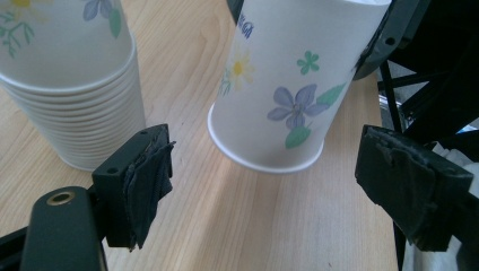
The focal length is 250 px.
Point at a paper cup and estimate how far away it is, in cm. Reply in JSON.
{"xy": [302, 40], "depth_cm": 9.2}
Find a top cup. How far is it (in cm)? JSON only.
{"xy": [66, 37], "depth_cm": 10.5}
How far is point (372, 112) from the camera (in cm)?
31.5
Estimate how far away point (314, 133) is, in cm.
12.1
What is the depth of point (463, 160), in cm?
30.7
